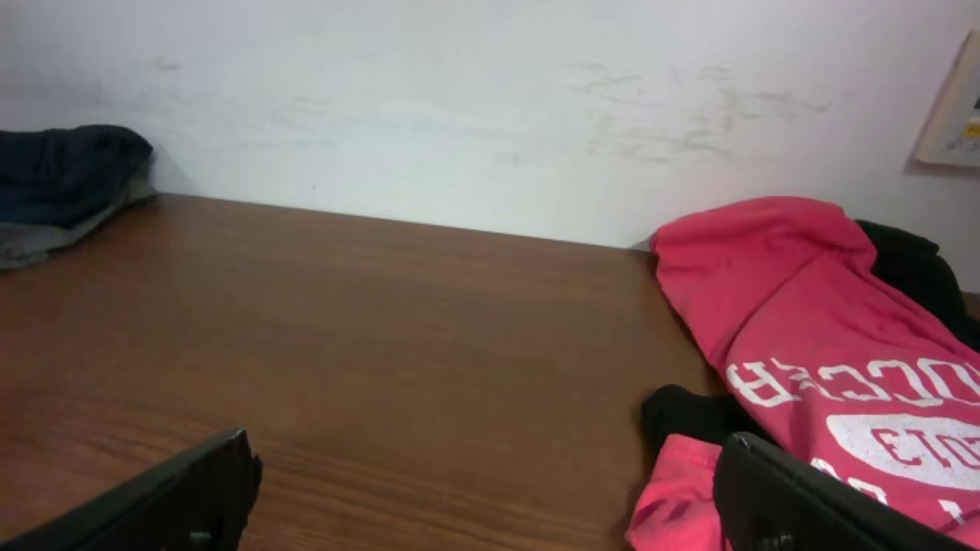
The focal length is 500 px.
Prompt: Approach-axis distance from fingertips to the red cloth at 846,368, please. Give it in m. Round it.
Response: 0.24 m

Prompt: Compared with the jaws, is the red cloth at 846,368 on the left or the right?
Response: right

